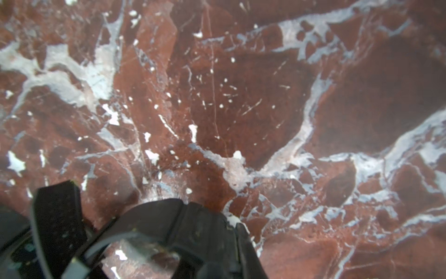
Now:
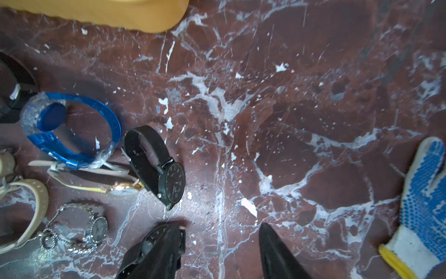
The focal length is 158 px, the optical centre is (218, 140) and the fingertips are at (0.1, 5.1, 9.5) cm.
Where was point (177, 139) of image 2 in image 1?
[45, 179]
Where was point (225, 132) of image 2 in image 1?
[114, 121]
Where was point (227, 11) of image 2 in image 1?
out of view
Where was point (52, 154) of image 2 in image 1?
out of view
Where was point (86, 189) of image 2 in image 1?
out of view
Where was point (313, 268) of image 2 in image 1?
[392, 261]
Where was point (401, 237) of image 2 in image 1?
out of view
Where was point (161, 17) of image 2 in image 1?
out of view
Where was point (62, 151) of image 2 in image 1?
out of view
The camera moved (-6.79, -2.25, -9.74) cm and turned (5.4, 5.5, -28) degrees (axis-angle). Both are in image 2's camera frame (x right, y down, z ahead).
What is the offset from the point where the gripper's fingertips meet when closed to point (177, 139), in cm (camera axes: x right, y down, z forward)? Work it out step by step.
In image 1: (45, 179)
Lens distortion: small
Corrected for the turn = (45, 179) rotated by (-5.4, -5.5, 28) degrees = (6, 98)
Disparity in x = 6 - 177 = -171 px
Pixels from centre = 6 - 218 = -212 px
Depth = (focal length · move right - pixels from centre · move ahead) / disparity = (158 · (-6.79) - (-212) · (-9.74)) / (-171) = (-1072.82 - 2064.88) / (-171) = -3137.7 / (-171) = 18.3 cm
Right of the camera = (x - centre x) · depth / focal length = (177 - 218) · 18.3 / 158 = -4.7 cm
Down from the camera = (y - centre y) · depth / focal length = (139 - 140) · 18.3 / 158 = -0.1 cm
From the fingertips = (right, down, depth) - fingertips = (-4.7, -0.1, 18.3) - (0.1, 5.1, 9.5) = (-4.8, -5.2, 8.8) cm
Between the fingers? no
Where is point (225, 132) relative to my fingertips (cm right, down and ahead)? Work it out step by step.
In image 1: (114, 121)
Lens distortion: small
Corrected for the turn = (114, 121) rotated by (-5.4, -5.5, 28) degrees = (113, 82)
Disparity in x = 113 - 225 = -112 px
Pixels from centre = 113 - 218 = -105 px
Depth = (focal length · move right - pixels from centre · move ahead) / disparity = (158 · (-6.79) - (-105) · (-9.74)) / (-112) = (-1072.82 - 1022.7) / (-112) = -2095.52 / (-112) = 18.7 cm
Right of the camera = (x - centre x) · depth / focal length = (225 - 218) · 18.7 / 158 = 0.8 cm
Down from the camera = (y - centre y) · depth / focal length = (132 - 140) · 18.7 / 158 = -0.9 cm
From the fingertips = (right, down, depth) - fingertips = (0.8, -0.9, 18.7) - (0.1, 5.1, 9.5) = (0.7, -6.0, 9.2) cm
Between the fingers? no
